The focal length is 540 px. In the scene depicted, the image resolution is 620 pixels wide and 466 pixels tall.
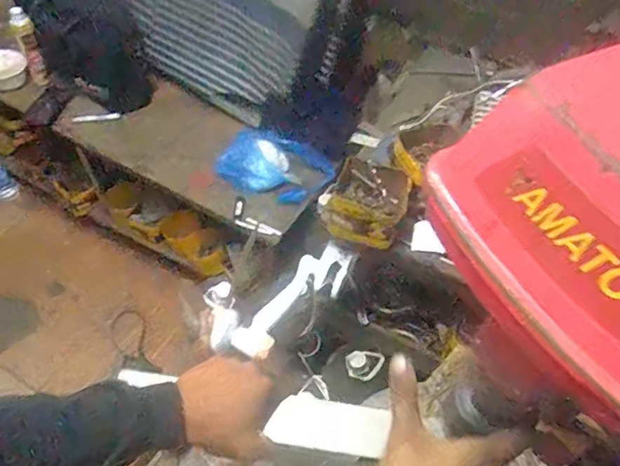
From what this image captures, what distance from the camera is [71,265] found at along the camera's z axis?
5.835ft

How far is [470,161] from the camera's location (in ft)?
0.849

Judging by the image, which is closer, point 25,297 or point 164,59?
point 164,59

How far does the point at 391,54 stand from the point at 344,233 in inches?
31.02

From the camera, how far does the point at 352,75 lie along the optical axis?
1526 mm

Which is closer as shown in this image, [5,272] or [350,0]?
[350,0]

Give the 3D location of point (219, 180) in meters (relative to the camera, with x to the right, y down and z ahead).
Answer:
(-0.251, -0.145, 1.491)

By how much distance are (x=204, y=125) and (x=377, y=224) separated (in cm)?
84.7

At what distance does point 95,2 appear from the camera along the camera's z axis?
4.813ft

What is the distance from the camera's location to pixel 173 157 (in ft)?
5.203

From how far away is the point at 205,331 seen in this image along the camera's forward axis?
3.066 ft

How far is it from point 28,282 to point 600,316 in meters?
1.884

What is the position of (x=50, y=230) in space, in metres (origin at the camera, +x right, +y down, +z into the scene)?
(-0.864, -0.008, 1.788)

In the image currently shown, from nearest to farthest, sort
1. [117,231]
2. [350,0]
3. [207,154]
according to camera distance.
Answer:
[350,0], [207,154], [117,231]

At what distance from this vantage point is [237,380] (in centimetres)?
52.3

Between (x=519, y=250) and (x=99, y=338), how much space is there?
167.3cm

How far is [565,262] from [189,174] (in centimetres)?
144.9

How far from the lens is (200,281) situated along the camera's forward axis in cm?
159.0

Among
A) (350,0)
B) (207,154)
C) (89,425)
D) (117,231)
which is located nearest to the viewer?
(89,425)

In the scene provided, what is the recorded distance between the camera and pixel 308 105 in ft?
5.076

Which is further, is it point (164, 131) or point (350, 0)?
point (164, 131)

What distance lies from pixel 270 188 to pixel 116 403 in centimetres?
100.8

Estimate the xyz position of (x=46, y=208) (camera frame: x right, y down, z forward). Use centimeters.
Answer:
(-87.4, -8.0, 178.0)
